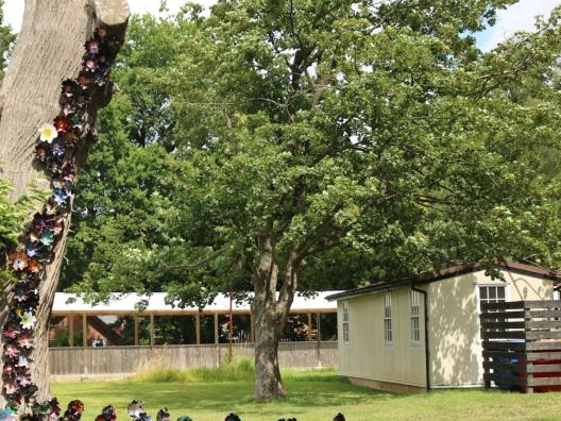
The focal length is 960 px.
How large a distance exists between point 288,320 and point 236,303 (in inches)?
167

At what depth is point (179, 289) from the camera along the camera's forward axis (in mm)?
21889

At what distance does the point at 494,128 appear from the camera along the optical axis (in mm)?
18030

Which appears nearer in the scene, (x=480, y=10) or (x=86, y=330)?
(x=480, y=10)

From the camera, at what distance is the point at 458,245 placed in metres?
18.6

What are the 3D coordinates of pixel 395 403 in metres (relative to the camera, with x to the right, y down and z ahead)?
(2.05, 3.44, 17.24)

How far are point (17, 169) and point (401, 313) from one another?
45.9 feet

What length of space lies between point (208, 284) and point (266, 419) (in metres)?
7.69

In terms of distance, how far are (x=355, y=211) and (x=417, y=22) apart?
17.5 ft

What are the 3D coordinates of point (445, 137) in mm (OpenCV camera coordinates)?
(2899, -1277, 17357)

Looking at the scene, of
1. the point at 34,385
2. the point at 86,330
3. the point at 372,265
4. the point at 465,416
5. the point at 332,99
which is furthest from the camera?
the point at 86,330

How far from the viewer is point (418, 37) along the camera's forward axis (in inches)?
714

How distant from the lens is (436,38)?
18890mm

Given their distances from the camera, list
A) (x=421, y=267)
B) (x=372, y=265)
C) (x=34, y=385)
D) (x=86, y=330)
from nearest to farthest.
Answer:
(x=34, y=385), (x=421, y=267), (x=372, y=265), (x=86, y=330)

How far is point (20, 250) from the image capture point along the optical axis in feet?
30.1

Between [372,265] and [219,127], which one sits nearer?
[219,127]

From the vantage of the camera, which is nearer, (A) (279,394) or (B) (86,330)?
(A) (279,394)

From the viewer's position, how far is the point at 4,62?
3991 cm

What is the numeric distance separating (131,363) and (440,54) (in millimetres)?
17256

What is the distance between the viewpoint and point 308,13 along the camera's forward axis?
1882cm

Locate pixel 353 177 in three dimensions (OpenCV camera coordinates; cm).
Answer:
(129, -59, 1744)

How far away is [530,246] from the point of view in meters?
17.8

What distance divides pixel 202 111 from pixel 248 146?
9.22 ft
